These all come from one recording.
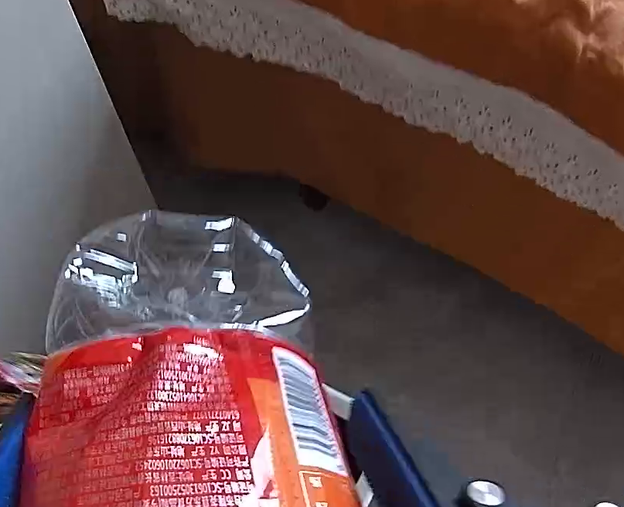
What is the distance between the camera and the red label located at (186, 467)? 70 millimetres
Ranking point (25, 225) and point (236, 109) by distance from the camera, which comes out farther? Point (236, 109)
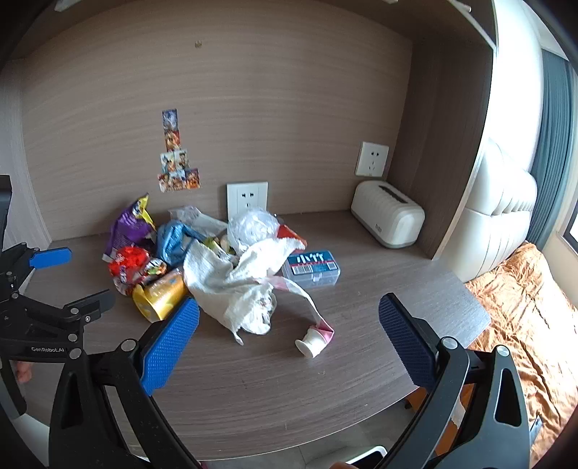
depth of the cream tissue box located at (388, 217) 417 millimetres
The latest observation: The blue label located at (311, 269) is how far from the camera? 331 millimetres
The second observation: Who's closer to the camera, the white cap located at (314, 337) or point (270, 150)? The white cap located at (314, 337)
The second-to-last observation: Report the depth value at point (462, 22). 349 millimetres
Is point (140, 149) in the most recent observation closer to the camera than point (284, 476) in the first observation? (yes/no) No
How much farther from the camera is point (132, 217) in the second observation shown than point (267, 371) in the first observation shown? 235 millimetres
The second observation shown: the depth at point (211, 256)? 291 millimetres
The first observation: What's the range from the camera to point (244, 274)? 118 millimetres
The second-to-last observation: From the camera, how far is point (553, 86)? 345 millimetres
